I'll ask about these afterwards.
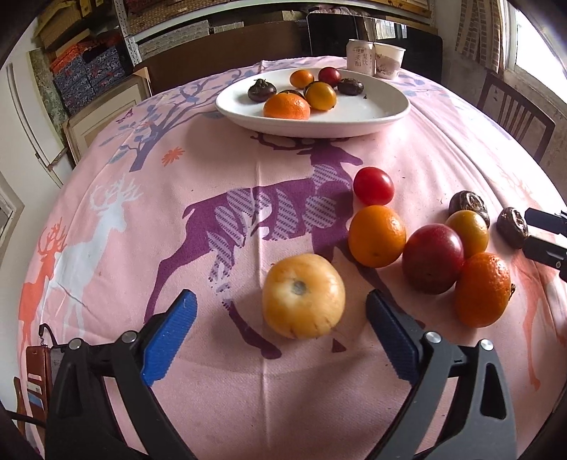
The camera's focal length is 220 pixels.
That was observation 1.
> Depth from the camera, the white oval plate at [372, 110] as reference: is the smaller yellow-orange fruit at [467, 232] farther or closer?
closer
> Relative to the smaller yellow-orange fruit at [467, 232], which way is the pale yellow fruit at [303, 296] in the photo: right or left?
left
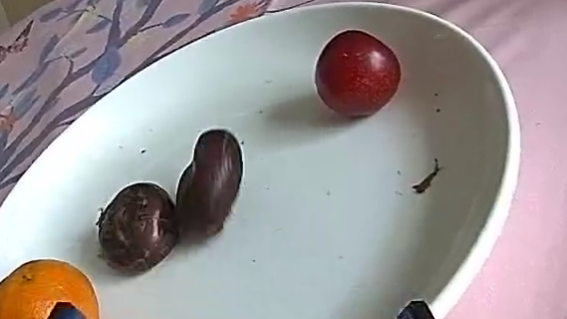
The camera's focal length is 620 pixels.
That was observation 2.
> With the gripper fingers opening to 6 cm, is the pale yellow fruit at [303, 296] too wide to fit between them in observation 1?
no
